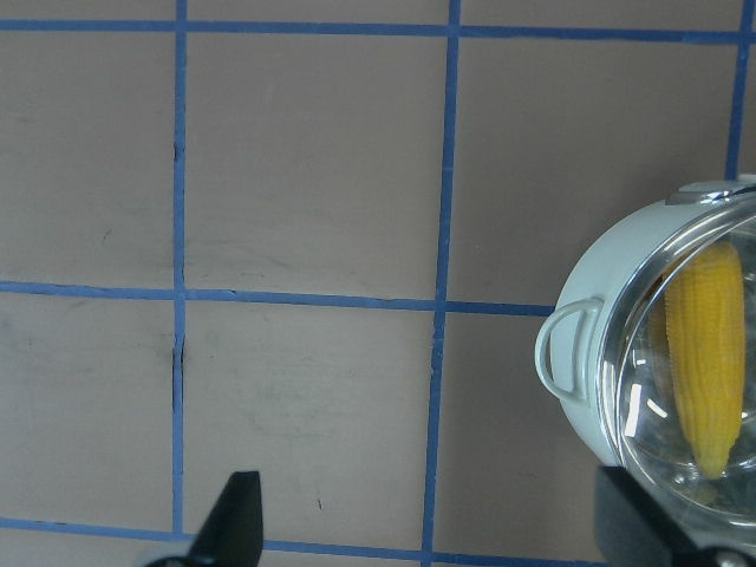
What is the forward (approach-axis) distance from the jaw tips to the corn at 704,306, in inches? To be level with the corn at 704,306, the gripper must still advance 8.9 in.
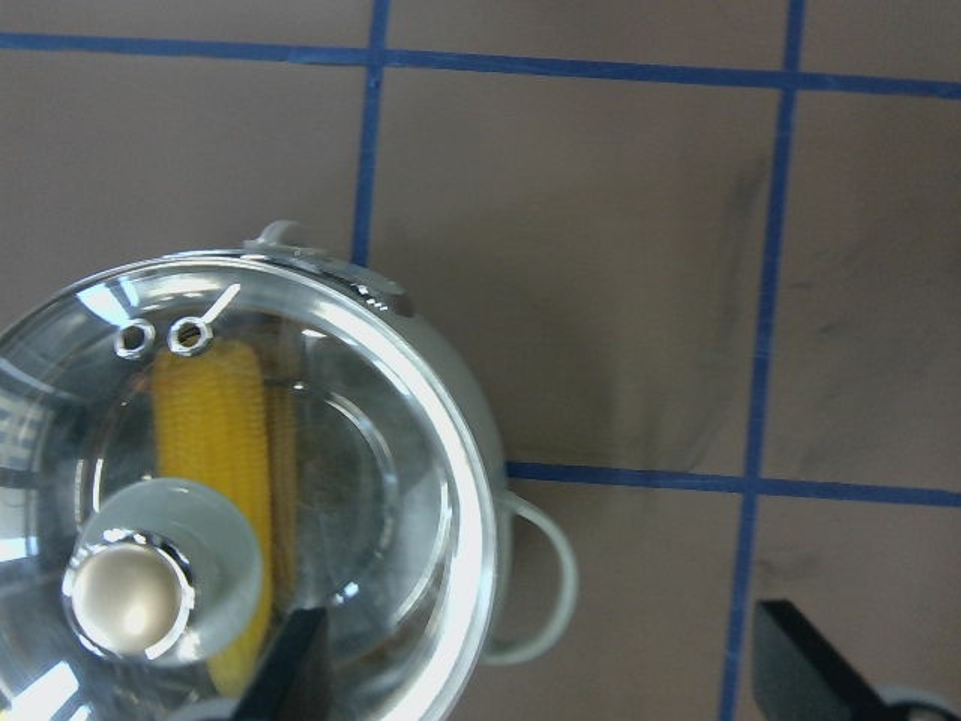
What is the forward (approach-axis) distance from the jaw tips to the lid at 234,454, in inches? To be level with the lid at 234,454, the gripper must still advance 6.1 in.
